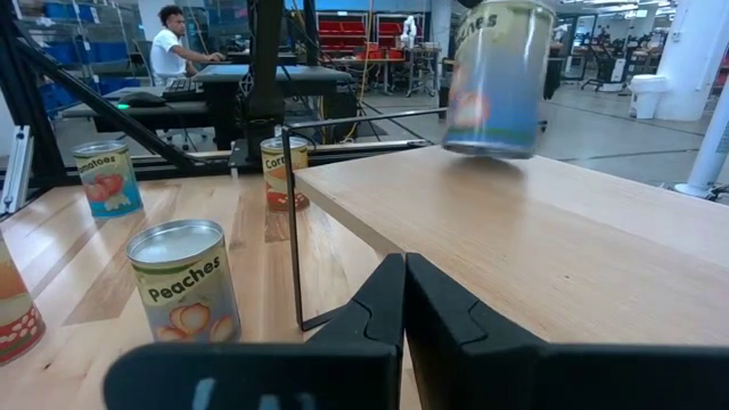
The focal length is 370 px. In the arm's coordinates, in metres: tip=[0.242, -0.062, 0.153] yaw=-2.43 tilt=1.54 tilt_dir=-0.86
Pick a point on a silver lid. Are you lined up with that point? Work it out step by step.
Silver lid: pixel (175, 240)
Where the gripper would land if it went straight down: (403, 343)
Gap right in the image ≈ -0.156 m
Gap up in the image ≈ 0.152 m
Image right, in the arm's axes = (cos(yaw), sin(yaw)) = (cos(-2.43), sin(-2.43)) = (-0.757, -0.653)
Image up, in the arm's axes = (-sin(yaw), cos(yaw)) = (0.653, -0.757)
Move = gap right · image right + gap up · image up = -0.156 · (-0.757, -0.653) + 0.152 · (0.653, -0.757) = (0.217, -0.013) m
New position = tip + move = (0.242, -0.062) + (0.217, -0.013) = (0.459, -0.075) m
Length of the move = √(0.217² + (-0.013)²) = 0.217 m
Lined up (within 0.02 m)? 0.217 ≥ 0.02, so no
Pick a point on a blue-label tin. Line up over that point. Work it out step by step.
Blue-label tin: pixel (505, 32)
Where the gripper would land if it went straight down: (403, 343)
Gap right in the image ≈ 0.075 m
Gap up in the image ≈ 0.170 m
Image right, in the arm's axes = (cos(yaw), sin(yaw)) = (cos(-2.43), sin(-2.43)) = (-0.757, -0.653)
Image up, in the arm's axes = (-sin(yaw), cos(yaw)) = (0.653, -0.757)
Move = gap right · image right + gap up · image up = 0.075 · (-0.757, -0.653) + 0.170 · (0.653, -0.757) = (0.054, -0.178) m
New position = tip + move = (0.242, -0.062) + (0.054, -0.178) = (0.296, -0.240) m
Length of the move = √(0.054² + (-0.178)²) = 0.186 m
Lined up before the move (within 0.02 m)? 0.186 ≥ 0.02, so no
